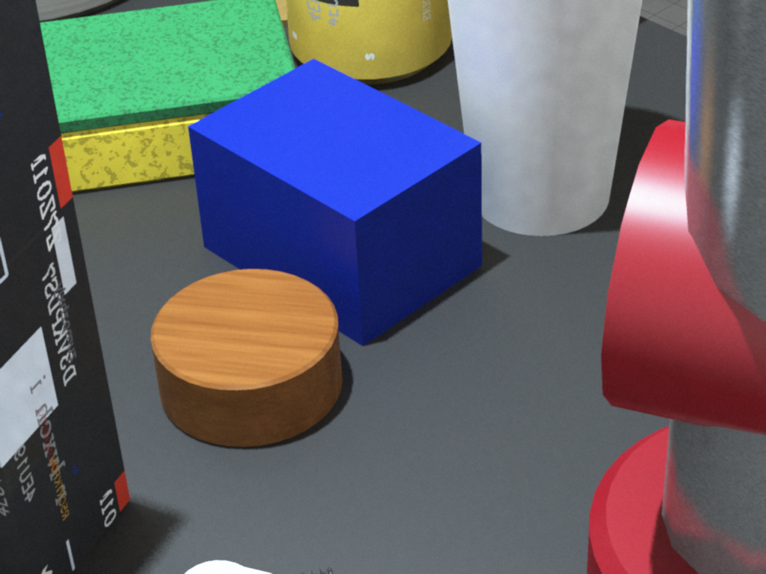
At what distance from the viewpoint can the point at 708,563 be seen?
0.404m

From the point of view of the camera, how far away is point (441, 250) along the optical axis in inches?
21.32

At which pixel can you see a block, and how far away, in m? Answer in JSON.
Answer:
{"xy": [340, 194], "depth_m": 0.513}

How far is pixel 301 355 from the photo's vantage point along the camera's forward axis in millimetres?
494

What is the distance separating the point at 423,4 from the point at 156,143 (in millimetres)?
114

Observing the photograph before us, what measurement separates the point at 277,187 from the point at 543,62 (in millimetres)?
90

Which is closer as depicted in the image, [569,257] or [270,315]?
[270,315]

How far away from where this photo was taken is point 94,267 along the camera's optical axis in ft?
1.870

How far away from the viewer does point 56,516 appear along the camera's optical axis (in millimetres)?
449

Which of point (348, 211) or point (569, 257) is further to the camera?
point (569, 257)

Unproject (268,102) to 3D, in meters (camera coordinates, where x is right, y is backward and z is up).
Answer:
(-0.037, -0.555, 0.060)

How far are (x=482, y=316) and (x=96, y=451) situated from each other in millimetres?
140

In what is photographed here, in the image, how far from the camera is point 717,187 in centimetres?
32.8

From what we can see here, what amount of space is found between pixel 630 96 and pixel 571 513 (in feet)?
0.709

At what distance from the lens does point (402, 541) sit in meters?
0.468

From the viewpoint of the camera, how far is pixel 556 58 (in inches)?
20.59

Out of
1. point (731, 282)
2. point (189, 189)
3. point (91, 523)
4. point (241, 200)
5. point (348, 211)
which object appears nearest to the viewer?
point (731, 282)

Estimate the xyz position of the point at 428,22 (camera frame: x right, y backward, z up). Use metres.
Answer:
(0.017, -0.639, 0.099)
